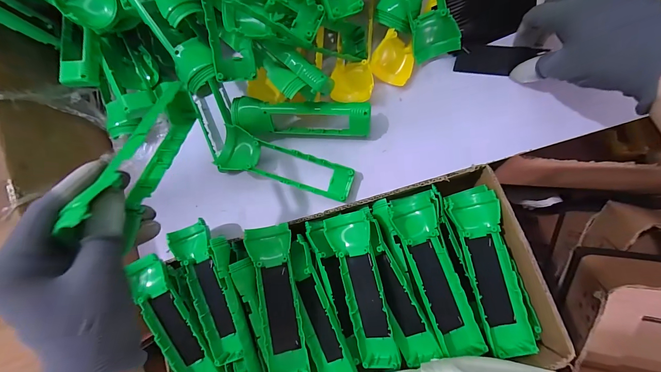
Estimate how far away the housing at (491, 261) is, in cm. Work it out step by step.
Edges: (467, 189), (521, 356)
Actual size ~ 18.9 cm
Apparent size = sqrt((521 - 467)**2 + (356 - 189)**2) = 176 px
Focal length ~ 290 px
Distance = focal length * actual size / apparent size = 290 * 18.9 / 176 = 31.1 cm
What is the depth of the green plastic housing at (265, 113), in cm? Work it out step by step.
Edges: (231, 114), (370, 121)
Actual size ~ 16.7 cm
Apparent size = sqrt((370 - 231)**2 + (121 - 114)**2) = 139 px
Distance = focal length * actual size / apparent size = 290 * 16.7 / 139 = 34.8 cm
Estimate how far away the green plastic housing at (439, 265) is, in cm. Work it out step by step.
Edges: (409, 196), (463, 355)
Actual size ~ 17.9 cm
Apparent size = sqrt((463 - 409)**2 + (355 - 196)**2) = 168 px
Distance = focal length * actual size / apparent size = 290 * 17.9 / 168 = 30.9 cm
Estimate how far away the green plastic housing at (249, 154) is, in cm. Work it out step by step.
Edges: (223, 146), (349, 193)
Actual size ~ 16.3 cm
Apparent size = sqrt((349 - 223)**2 + (193 - 146)**2) = 134 px
Distance = focal length * actual size / apparent size = 290 * 16.3 / 134 = 35.3 cm
